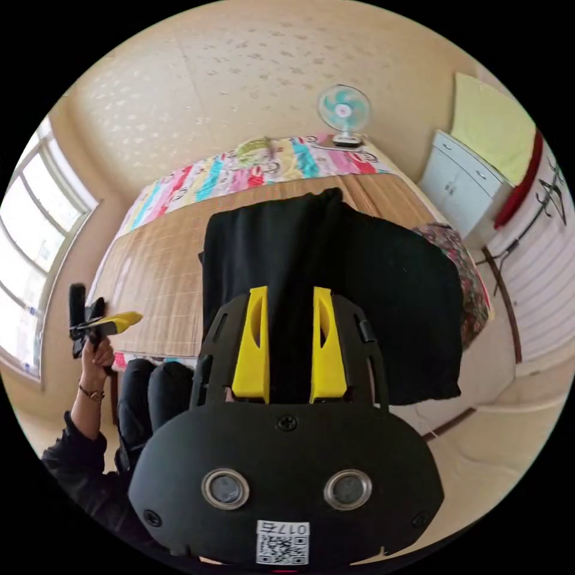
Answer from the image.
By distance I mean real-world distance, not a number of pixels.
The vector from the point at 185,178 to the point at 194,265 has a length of 107.8 cm.
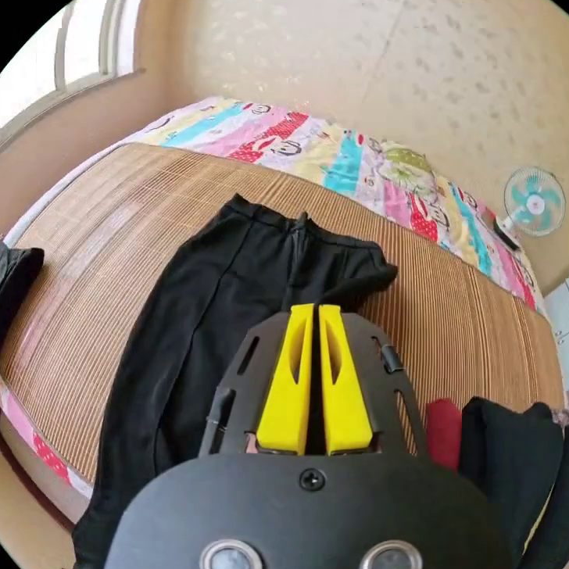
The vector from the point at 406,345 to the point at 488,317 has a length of 39.3 cm.
